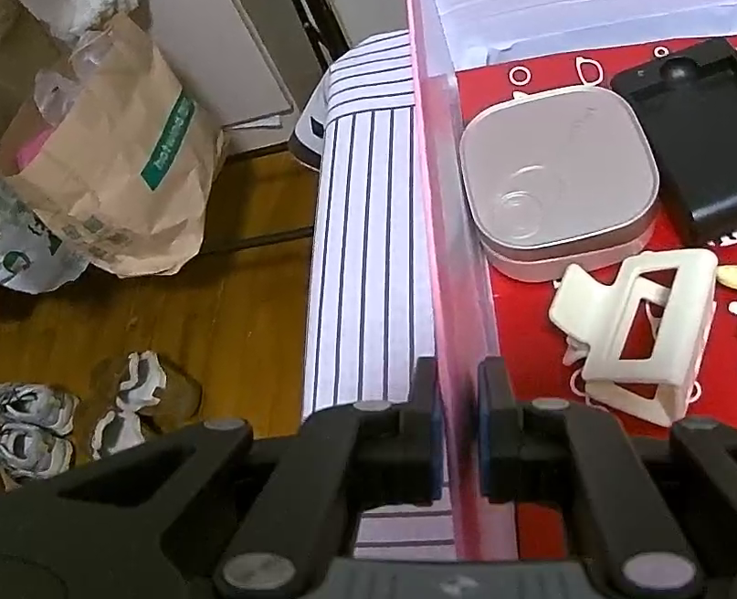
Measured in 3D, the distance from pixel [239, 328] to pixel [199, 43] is 52.2 cm.
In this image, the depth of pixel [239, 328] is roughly 120.1 cm.
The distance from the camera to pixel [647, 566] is 5.9 cm.
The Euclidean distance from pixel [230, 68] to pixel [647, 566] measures 127.6 cm.
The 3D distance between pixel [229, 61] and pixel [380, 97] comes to 95.0 cm.
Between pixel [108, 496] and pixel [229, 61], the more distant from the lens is pixel [229, 61].
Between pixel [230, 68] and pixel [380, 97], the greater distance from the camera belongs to pixel [230, 68].
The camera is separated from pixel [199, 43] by 116.8 cm.
